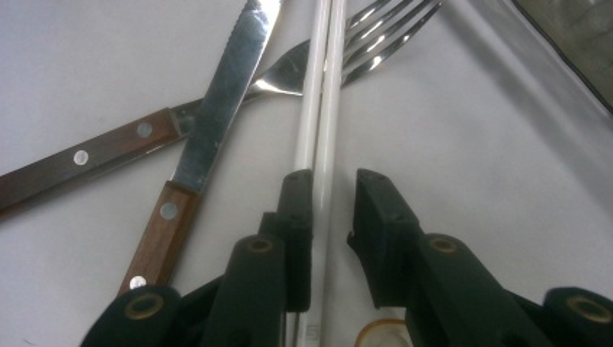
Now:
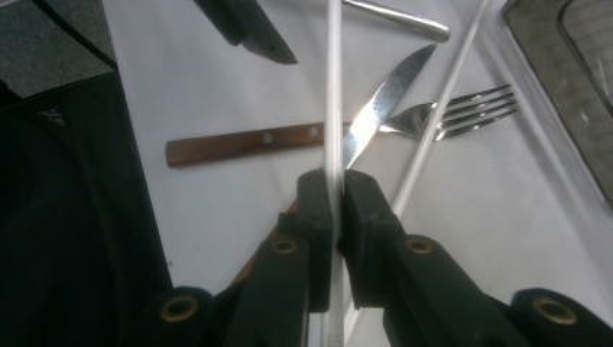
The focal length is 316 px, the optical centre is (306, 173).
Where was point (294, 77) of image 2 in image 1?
[113, 55]
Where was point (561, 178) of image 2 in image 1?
[536, 97]
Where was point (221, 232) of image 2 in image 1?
[57, 312]
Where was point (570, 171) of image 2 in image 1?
[547, 82]
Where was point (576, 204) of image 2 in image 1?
[566, 131]
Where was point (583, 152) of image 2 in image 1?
[560, 47]
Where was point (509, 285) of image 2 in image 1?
hidden
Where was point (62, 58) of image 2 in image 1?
out of view
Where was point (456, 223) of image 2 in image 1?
hidden
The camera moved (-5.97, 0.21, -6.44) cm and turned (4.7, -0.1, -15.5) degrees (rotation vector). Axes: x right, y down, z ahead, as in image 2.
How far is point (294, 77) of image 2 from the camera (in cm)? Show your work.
Match in image 1: (113, 55)
Lens distortion: small
Without the rotation = (113, 55) rotated by (-4.7, 0.1, 15.5) degrees = (154, 38)
Parallax in x = 154 − 294 = -140 px
Pixels from centre = 154 − 306 = -152 px
Depth = (focal length × move right − pixels from centre × move ahead) ÷ parallax = (316 × (-5.97) − (-152) × (-6.44)) ÷ (-140) = (-1886.52 − 978.88) ÷ (-140) = -2865.4 ÷ (-140) = 20.5 cm
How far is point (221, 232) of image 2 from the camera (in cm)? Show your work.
Match in image 1: (57, 312)
Lens distortion: small
Without the rotation = (57, 312) rotated by (-4.7, 0.1, 15.5) degrees = (18, 268)
Parallax in x = 18 − 221 = -203 px
Pixels from centre = 18 − 306 = -288 px
Depth = (focal length × move right − pixels from centre × move ahead) ÷ parallax = (316 × (-5.97) − (-288) × (-6.44)) ÷ (-203) = (-1886.52 − 1854.72) ÷ (-203) = -3741.24 ÷ (-203) = 18.4 cm
